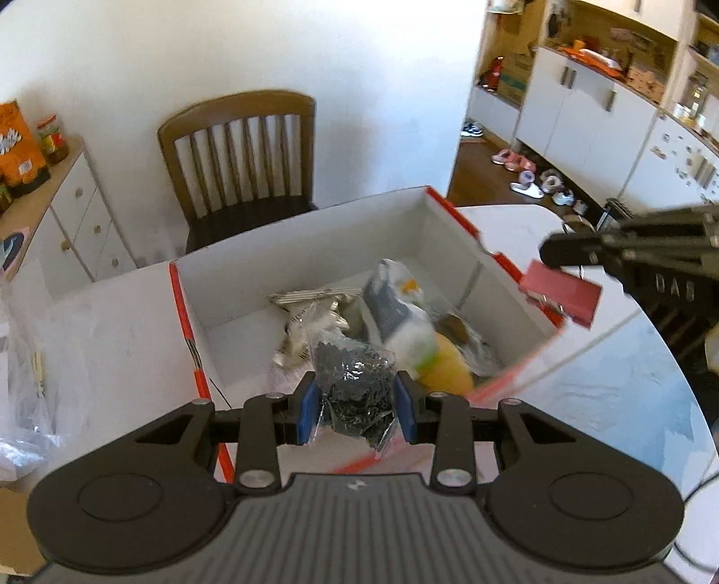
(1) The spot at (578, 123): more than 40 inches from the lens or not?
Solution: Yes
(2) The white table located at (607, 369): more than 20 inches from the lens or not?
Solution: No
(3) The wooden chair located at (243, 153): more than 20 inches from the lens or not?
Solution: Yes
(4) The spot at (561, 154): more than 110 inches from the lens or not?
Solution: No
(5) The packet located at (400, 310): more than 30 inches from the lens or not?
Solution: No
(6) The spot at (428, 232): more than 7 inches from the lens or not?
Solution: Yes
